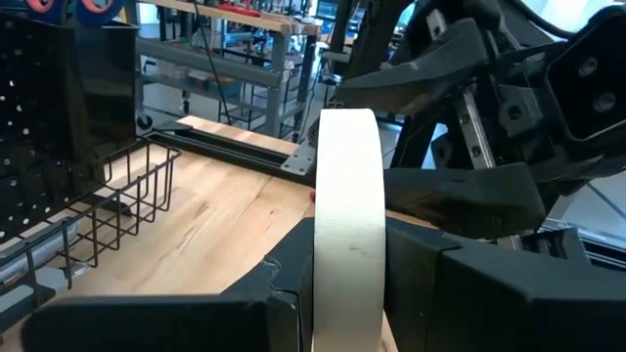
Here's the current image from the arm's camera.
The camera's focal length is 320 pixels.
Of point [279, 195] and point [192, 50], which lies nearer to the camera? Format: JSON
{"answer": "point [279, 195]"}

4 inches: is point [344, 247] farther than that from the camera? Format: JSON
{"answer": false}

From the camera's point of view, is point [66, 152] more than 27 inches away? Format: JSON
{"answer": false}

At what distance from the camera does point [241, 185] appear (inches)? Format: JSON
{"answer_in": 22.6}

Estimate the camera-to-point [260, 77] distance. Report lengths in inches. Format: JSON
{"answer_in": 79.8}

